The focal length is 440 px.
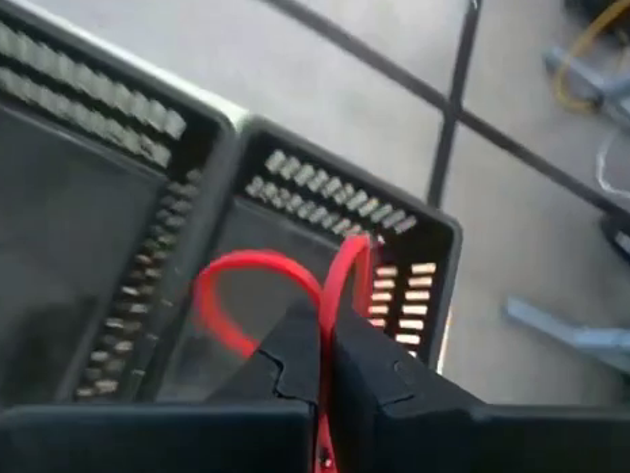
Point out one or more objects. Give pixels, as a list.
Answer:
- red rubber band (260,293)

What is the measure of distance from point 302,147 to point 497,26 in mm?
2109

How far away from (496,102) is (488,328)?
3.011 feet

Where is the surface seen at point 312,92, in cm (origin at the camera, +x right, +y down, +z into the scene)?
(-1.2, -46.7, 143.6)

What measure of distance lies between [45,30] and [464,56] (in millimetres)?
1907

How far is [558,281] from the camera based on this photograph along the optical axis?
5.828 feet

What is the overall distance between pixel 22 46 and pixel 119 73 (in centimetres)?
3.8

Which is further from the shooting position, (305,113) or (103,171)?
(305,113)

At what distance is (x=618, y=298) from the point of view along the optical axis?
1.910m

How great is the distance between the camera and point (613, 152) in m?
2.110

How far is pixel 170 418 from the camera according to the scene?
34 millimetres

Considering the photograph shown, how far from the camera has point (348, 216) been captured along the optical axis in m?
0.219

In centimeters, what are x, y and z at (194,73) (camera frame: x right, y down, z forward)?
(-35.3, -47.3, 125.8)

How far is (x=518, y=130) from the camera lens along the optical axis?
1.866 metres

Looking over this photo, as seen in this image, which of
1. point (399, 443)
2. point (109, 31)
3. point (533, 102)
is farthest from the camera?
point (533, 102)

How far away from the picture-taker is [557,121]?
1994 mm

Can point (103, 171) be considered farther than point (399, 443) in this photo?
Yes

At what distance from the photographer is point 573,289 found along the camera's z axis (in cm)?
180.5
